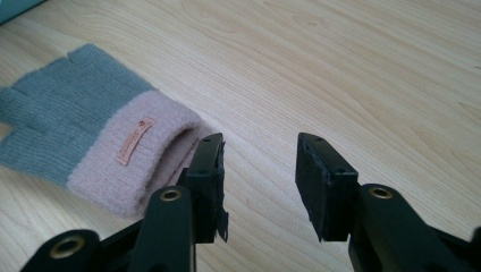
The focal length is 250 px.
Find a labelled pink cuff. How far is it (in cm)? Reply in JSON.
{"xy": [149, 134], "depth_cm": 15.0}
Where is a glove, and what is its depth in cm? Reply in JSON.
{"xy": [102, 138], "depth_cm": 15.7}
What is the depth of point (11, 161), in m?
0.164
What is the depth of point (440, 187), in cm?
18.8
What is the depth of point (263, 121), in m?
0.207
